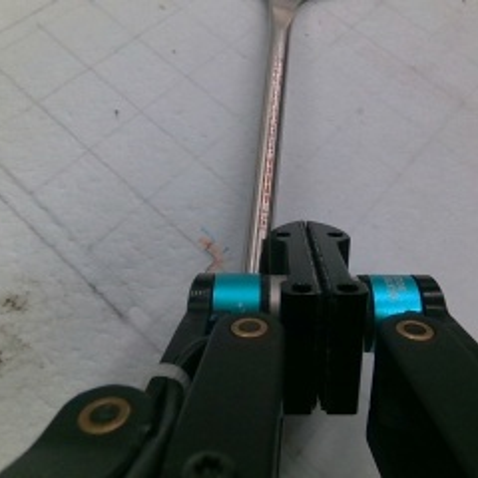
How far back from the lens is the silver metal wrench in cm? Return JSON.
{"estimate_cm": 12.5}
